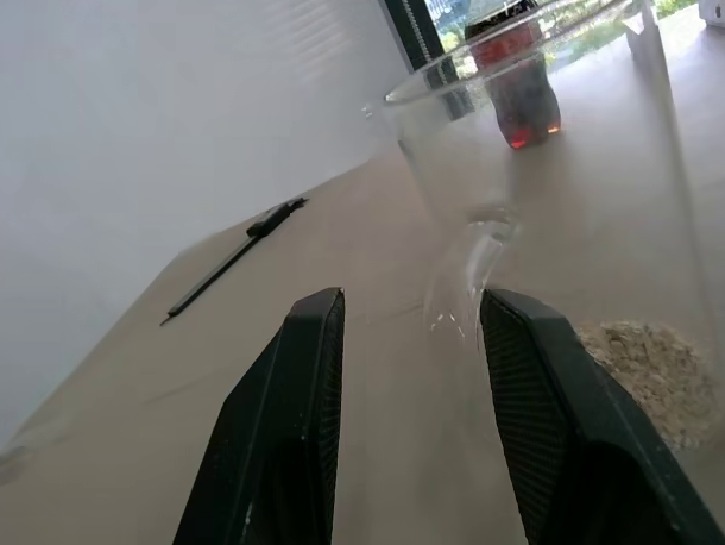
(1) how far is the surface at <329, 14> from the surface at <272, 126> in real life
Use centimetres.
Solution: approximately 19.6 centimetres
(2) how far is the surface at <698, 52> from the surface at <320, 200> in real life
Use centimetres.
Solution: approximately 35.4 centimetres
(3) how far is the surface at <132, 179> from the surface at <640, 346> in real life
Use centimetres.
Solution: approximately 79.2 centimetres
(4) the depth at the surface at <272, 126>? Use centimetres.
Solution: approximately 78.3 centimetres
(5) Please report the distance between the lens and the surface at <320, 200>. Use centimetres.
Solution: approximately 53.7 centimetres
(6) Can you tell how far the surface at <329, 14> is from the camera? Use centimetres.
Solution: approximately 75.7 centimetres
